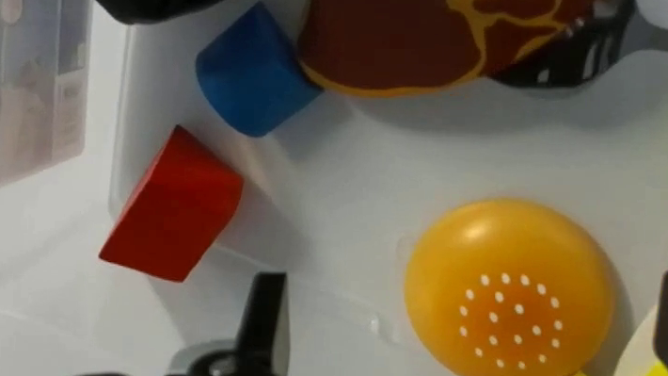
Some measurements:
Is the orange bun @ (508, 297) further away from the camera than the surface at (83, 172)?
nope
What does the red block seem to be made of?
Painted wood, by the look of it
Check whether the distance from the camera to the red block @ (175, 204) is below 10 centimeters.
nope
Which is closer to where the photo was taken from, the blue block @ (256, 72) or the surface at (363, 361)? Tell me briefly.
Closer: the blue block @ (256, 72)
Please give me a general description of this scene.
Several colourful toy-like items lie on a white surface, seen from close above. There is a red block, a blue block, an orange bun with white specks and a brown slab with mustard-coloured veins. Dark gripper parts show at the bottom and right edges, and a clear plastic container is at the upper left.
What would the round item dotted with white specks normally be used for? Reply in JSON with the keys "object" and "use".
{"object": "toy burger bun top", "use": "pretend food play, such as building a toy burger"}
